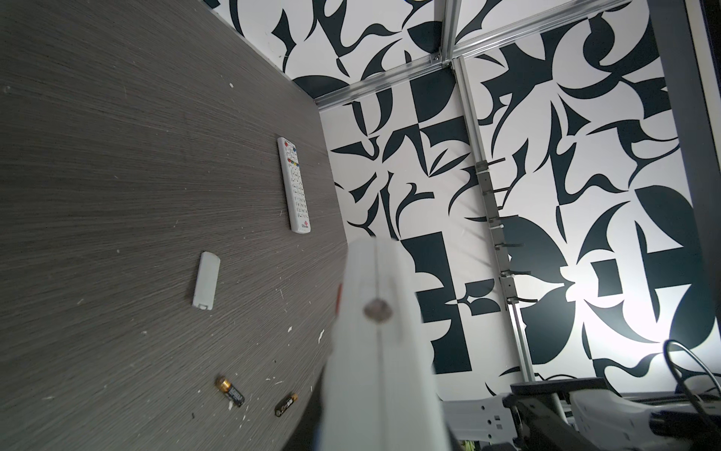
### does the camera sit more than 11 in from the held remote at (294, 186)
Yes

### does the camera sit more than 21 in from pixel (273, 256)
No

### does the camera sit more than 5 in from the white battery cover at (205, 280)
Yes

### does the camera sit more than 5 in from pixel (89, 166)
Yes

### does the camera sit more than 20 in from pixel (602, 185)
Yes

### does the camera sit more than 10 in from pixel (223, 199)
Yes

